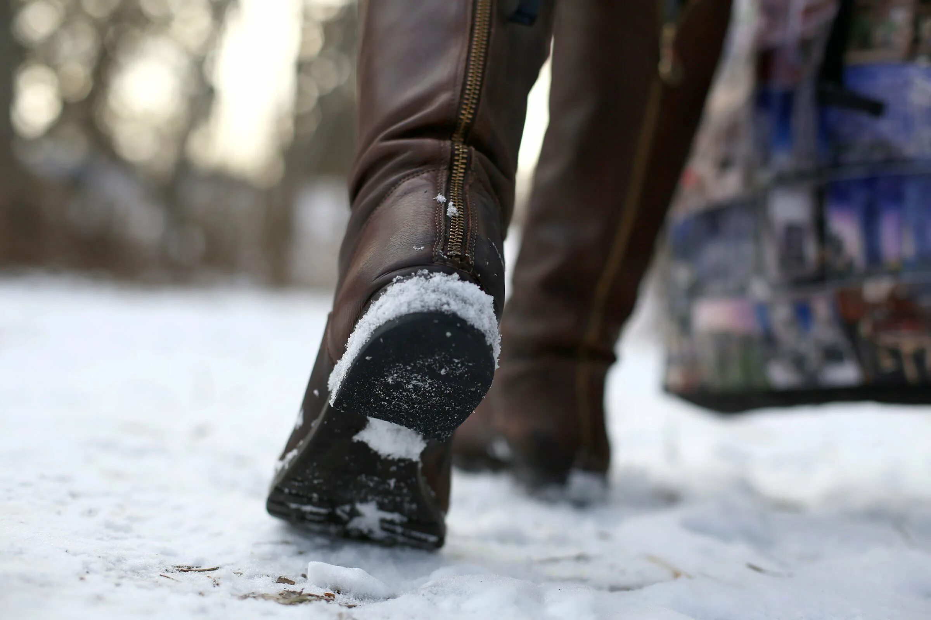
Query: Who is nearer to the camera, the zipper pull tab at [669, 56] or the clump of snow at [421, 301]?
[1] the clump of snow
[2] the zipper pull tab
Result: 1
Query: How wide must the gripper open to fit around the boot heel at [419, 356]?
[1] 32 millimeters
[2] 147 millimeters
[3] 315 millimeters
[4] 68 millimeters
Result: 4
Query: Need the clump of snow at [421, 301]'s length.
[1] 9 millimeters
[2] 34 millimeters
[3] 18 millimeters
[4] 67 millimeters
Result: 4
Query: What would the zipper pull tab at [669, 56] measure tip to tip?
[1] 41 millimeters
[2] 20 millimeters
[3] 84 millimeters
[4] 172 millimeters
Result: 1
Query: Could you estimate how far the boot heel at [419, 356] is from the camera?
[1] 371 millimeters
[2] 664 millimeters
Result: 1
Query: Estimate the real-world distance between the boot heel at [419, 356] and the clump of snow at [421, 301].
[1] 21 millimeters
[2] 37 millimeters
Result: 1
